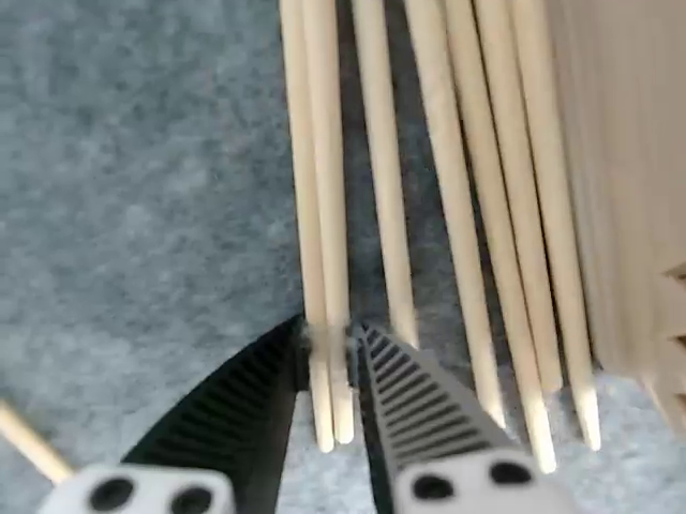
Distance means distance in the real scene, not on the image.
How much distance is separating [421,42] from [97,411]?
0.132 m

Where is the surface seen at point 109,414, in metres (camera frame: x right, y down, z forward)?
(-0.068, 0.046, 0.141)

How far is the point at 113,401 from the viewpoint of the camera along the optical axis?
0.139m

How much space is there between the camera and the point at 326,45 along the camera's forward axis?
0.341 feet

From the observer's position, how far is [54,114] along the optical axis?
0.347ft

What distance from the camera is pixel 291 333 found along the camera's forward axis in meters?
0.122

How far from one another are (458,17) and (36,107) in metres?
0.094

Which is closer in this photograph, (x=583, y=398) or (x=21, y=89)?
(x=21, y=89)

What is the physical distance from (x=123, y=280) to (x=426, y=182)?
0.264 ft

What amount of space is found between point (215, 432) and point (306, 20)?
0.085 metres

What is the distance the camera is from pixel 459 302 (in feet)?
0.448

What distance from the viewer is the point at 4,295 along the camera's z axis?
0.123 metres

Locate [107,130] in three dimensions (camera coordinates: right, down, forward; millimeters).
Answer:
(-52, -28, 108)

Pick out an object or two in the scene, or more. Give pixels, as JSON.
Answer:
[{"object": "basket wall", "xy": [627, 161]}]

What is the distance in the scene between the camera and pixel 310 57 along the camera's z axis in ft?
0.345

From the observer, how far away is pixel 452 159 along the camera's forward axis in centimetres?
11.6

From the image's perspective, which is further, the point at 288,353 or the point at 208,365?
the point at 208,365
